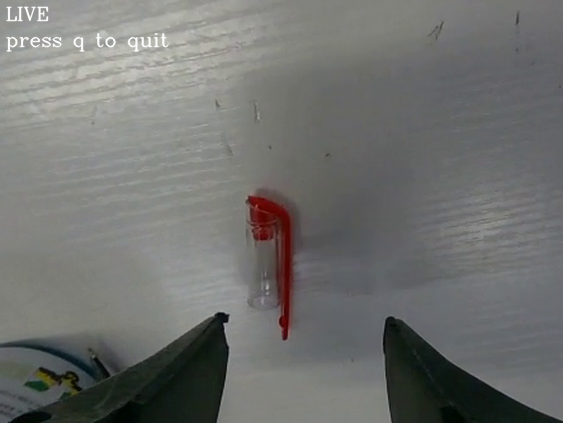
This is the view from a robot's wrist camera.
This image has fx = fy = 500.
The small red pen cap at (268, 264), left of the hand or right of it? Left.
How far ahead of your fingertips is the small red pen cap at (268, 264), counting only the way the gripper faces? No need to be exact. 1 inch.
